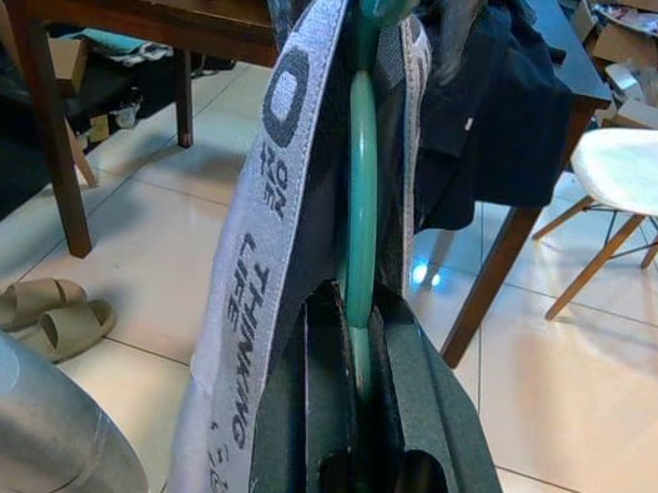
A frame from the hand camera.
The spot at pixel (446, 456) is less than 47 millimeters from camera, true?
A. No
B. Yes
A. No
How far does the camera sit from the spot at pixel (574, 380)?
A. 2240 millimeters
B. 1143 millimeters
B. 1143 millimeters
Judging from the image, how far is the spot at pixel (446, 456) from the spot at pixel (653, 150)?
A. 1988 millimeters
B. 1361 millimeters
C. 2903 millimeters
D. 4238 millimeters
B. 1361 millimeters
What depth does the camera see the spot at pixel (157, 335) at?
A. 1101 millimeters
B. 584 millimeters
A. 1101 millimeters
